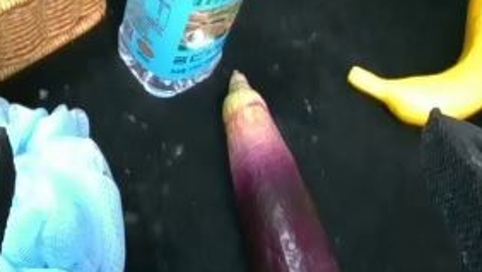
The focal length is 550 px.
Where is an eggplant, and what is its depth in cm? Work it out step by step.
Location: (294, 267)
Endpoints: (242, 216), (308, 194)
Span in pixels = sqrt((308 - 242)^2 + (216 - 194)^2) = 70 px
Actual span ≈ 3.9 cm
Depth = focal length * actual span / span in pixels = 550 * 3.9 / 70 = 30.6 cm
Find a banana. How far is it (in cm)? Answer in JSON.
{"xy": [453, 91], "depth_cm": 37.5}
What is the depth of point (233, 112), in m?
0.341
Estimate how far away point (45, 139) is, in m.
0.237
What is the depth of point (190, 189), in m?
0.332
